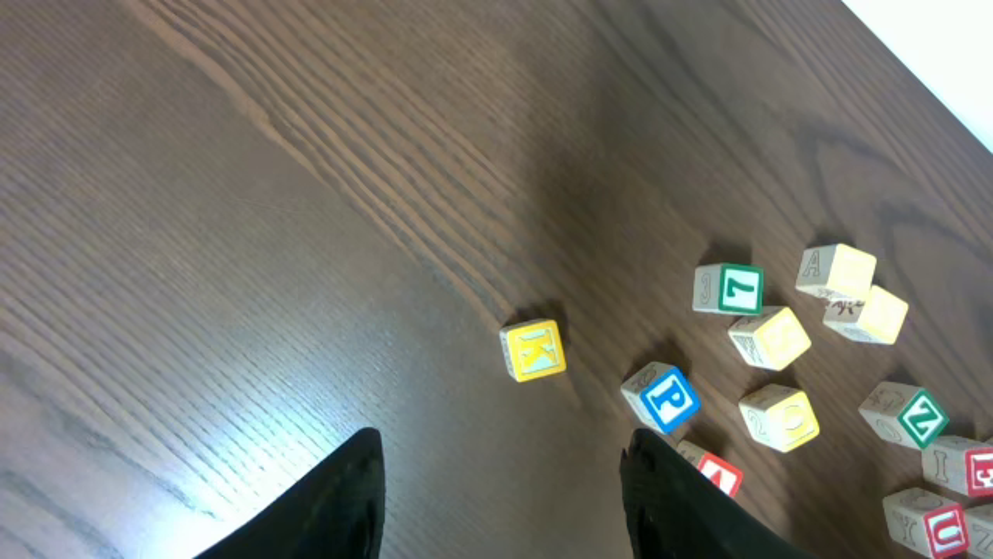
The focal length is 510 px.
Input: To push the wooden block near (866, 320) toward the yellow block near (532, 340), which side of the wooden block near (866, 320) does my hand go on, right or left, from the camera's view?
Output: right
Input: If a tracker's offset is estimated x minus true x (rightward positive), and it put the estimate on the yellow block near (532, 340) when the truth was the cube near (781, 420), is the offset negative or positive?
Output: negative
